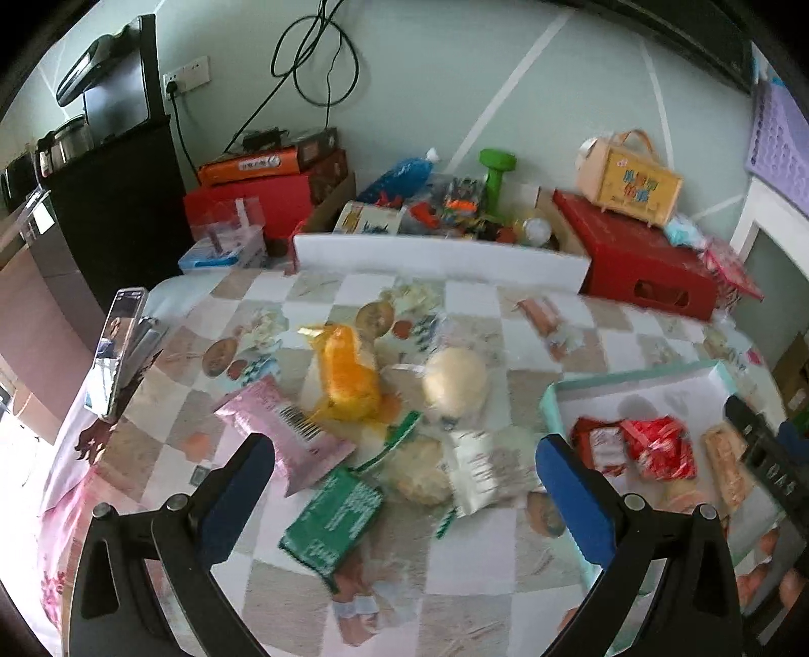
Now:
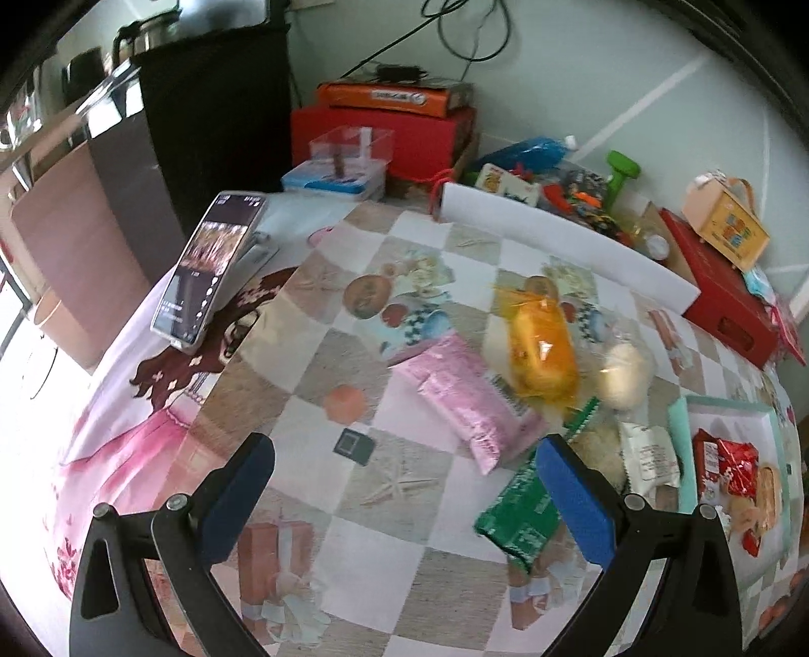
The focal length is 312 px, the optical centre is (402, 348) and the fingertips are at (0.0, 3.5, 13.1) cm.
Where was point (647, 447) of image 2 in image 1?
[480, 455]
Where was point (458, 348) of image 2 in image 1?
[257, 389]
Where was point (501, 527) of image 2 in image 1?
[294, 542]
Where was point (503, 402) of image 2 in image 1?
[290, 430]
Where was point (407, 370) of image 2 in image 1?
[222, 413]
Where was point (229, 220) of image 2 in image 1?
[123, 314]
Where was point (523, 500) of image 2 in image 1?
[312, 517]
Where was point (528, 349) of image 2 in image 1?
[328, 378]
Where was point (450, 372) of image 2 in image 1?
[246, 410]
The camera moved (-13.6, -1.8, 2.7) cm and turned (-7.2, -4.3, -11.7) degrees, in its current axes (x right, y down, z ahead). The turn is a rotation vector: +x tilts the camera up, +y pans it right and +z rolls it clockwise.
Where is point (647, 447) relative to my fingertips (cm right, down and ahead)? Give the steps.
Same point in image 1: (480, 455)
Lens distortion: too large to triangulate
Estimated depth ≈ 17.8 cm
Right of the camera ≈ 19.1 cm
Down from the camera ≈ 7.8 cm
Offset = (right, down, depth) - fingertips = (19.1, 7.8, 17.8) - (0.0, 3.5, 13.1) = (19.1, 4.3, 4.7) cm
Would the fingertips close on that exact spot? no
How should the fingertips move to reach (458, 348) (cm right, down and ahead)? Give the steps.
Same point in image 1: (257, 389)
Lens distortion: too large to triangulate
Estimated depth ≈ 20.7 cm
Right of the camera = (x - centre x) * depth / focal length = (458 - 402) * 20.7 / 312 = 3.7 cm
Down from the camera = (y - centre y) * depth / focal length = (348 - 348) * 20.7 / 312 = 0.0 cm
Offset = (right, down, depth) - fingertips = (3.7, 0.0, 20.7) - (0.0, 3.5, 13.1) = (3.7, -3.5, 7.6) cm
Would the fingertips close on that exact spot? no
